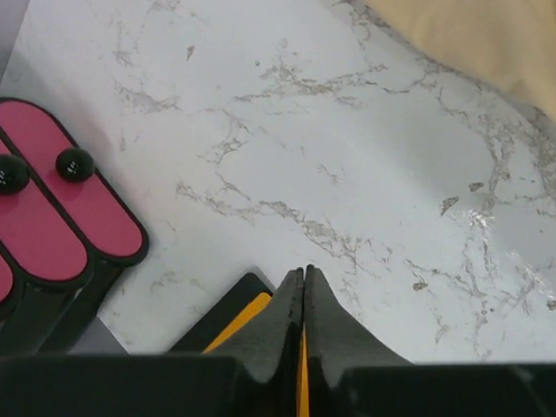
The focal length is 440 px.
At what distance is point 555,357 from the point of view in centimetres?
26.8

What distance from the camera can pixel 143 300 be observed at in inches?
17.14

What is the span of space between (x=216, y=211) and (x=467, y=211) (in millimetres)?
198

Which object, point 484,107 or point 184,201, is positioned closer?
point 484,107

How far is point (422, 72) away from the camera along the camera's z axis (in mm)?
274

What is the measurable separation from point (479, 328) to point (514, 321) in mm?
23

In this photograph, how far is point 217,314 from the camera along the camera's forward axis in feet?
1.25

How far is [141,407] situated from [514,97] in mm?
278

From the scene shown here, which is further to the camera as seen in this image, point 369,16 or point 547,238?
point 369,16

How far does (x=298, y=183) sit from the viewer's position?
33.1 cm

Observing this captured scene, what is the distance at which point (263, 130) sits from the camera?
0.34 m

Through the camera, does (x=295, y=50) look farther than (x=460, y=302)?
Yes

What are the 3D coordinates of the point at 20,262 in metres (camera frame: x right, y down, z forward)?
(-0.177, 0.037, 0.313)

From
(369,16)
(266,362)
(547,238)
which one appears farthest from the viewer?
(369,16)

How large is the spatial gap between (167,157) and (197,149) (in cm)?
3.3

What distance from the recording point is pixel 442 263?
291 millimetres

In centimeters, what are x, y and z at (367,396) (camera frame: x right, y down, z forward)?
(0.7, 1.4, 3.1)

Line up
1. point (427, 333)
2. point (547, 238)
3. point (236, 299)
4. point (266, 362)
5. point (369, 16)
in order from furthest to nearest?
point (236, 299) → point (427, 333) → point (369, 16) → point (547, 238) → point (266, 362)

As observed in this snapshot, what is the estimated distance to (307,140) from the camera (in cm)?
32.1

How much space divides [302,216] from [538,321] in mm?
177

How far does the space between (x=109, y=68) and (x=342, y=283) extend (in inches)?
10.75

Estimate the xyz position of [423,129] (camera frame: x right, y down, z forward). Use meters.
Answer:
(0.095, -0.052, 0.280)

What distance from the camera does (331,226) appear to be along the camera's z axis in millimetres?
325
